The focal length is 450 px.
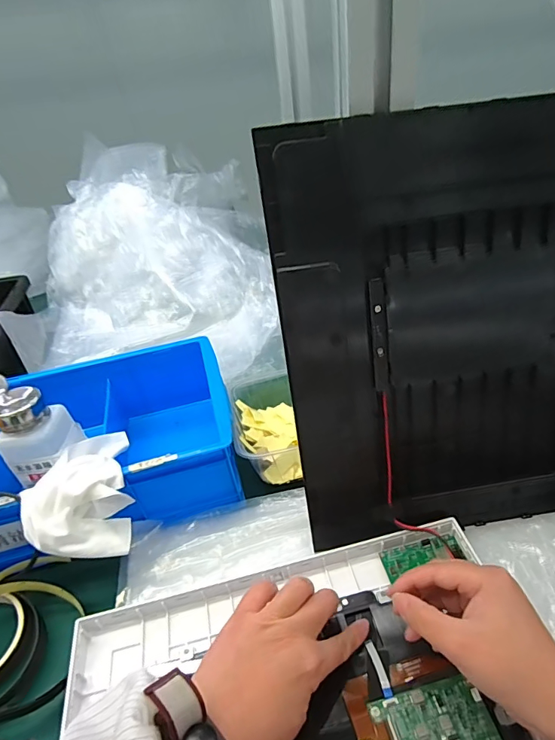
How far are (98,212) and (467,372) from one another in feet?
2.075

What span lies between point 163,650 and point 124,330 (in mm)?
521

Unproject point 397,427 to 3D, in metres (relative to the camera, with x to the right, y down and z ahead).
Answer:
(0.090, 0.045, 0.325)

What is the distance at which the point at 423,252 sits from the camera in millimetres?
297

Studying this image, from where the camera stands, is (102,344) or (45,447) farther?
(102,344)

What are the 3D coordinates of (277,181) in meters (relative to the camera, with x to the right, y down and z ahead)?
(0.002, -0.103, 0.278)

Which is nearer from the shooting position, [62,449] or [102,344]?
[62,449]

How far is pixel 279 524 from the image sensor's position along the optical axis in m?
0.379

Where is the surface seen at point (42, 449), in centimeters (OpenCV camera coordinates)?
(-19.7, 7.1, 38.7)

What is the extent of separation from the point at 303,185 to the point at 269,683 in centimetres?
28.1

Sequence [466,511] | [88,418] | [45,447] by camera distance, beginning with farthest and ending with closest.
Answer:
[88,418] > [45,447] > [466,511]

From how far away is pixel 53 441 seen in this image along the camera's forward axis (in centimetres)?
39.4

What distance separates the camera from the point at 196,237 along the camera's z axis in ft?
2.434

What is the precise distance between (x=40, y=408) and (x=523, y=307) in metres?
0.385

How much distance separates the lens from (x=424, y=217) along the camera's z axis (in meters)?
0.291

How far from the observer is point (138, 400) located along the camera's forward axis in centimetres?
54.7

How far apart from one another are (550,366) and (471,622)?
196mm

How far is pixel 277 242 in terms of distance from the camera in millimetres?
290

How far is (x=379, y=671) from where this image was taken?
0.262 meters

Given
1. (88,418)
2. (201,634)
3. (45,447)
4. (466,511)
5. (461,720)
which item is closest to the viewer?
(461,720)

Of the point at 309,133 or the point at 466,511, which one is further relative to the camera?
the point at 466,511

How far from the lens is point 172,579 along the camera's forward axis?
353 millimetres

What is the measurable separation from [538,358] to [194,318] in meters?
0.505
